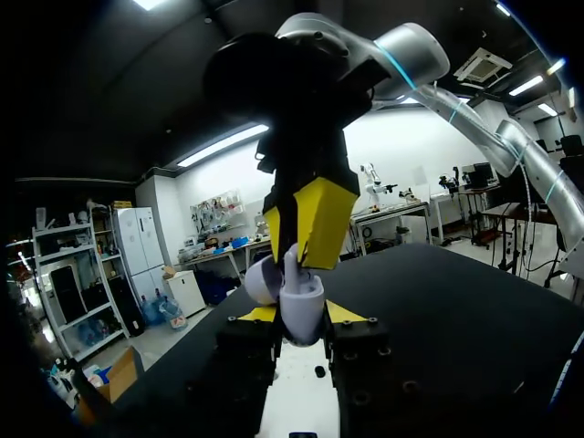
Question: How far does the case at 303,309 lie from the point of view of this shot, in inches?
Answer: 3.3

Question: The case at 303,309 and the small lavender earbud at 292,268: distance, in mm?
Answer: 20

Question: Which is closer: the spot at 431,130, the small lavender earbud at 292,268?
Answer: small lavender earbud at 292,268

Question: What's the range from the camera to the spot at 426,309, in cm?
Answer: 24.5

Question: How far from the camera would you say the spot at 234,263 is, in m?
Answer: 2.713

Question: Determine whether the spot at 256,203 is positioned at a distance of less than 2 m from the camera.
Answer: no

